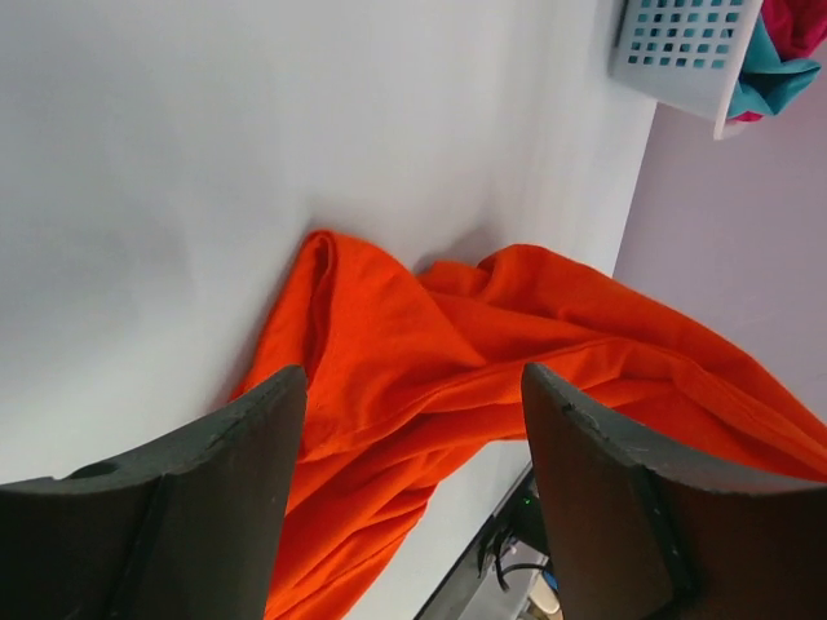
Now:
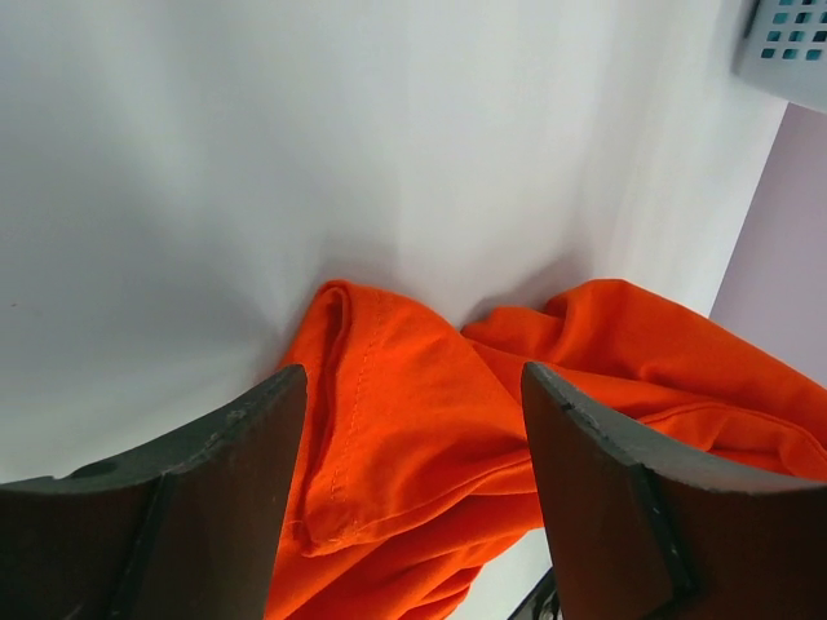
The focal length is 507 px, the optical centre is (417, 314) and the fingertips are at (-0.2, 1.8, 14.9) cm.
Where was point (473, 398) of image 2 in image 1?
[424, 331]
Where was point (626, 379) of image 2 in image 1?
[547, 318]
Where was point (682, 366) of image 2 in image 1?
[591, 309]
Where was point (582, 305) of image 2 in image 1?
[507, 263]
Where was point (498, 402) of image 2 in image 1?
[443, 334]
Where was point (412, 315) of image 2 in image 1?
[380, 262]
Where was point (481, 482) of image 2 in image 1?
[430, 399]
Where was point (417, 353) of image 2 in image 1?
[383, 292]
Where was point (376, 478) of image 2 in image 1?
[351, 397]
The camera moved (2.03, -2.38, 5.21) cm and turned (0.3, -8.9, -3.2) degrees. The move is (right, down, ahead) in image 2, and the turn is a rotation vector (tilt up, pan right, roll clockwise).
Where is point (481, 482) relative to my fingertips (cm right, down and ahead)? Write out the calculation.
Same point in image 1: (430, 399)
Lens distortion: small
With the camera's turn undone = (430, 399) rotated by (-0.3, 8.9, 3.2) degrees = (505, 406)
Parallax in y = 406 − 482 = -76 px
Pixels from centre = 406 − 314 = 92 px
Depth = (focal length × move down − pixels from centre × move ahead) ÷ parallax = (507 × (-2.38) − 92 × 5.21) ÷ (-76) = (-1206.66 − 479.32) ÷ (-76) = -1685.98 ÷ (-76) = 22.2 cm
Right of the camera = (x − centre x) × depth ÷ focal length = (481 − 417) × 22.2 ÷ 507 = 2.8 cm
Down from the camera = (y − centre y) × depth ÷ focal length = (482 − 314) × 22.2 ÷ 507 = 7.4 cm
From the fingertips = (right, down, depth) − fingertips = (2.8, 7.4, 22.2) − (-0.2, 1.8, 14.9) = (3.0, 5.6, 7.3) cm
Between the fingers? no
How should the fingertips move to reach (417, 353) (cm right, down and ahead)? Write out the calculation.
Same point in image 1: (383, 292)
Lens distortion: small
With the camera's turn undone = (383, 292) rotated by (-0.3, 8.9, 3.2) degrees = (463, 295)
Parallax in y = 295 − 353 = -58 px
Pixels from centre = 295 − 314 = -19 px
Depth = (focal length × move down − pixels from centre × move ahead) ÷ parallax = (507 × (-2.38) − (-19) × 5.21) ÷ (-58) = (-1206.66 − (-98.99)) ÷ (-58) = -1107.67 ÷ (-58) = 19.1 cm
Right of the camera = (x − centre x) × depth ÷ focal length = (417 − 417) × 19.1 ÷ 507 = 0.0 cm
Down from the camera = (y − centre y) × depth ÷ focal length = (353 − 314) × 19.1 ÷ 507 = 1.5 cm
From the fingertips = (right, down, depth) − fingertips = (0.0, 1.5, 19.1) − (-0.2, 1.8, 14.9) = (0.2, -0.3, 4.2) cm
Between the fingers? no
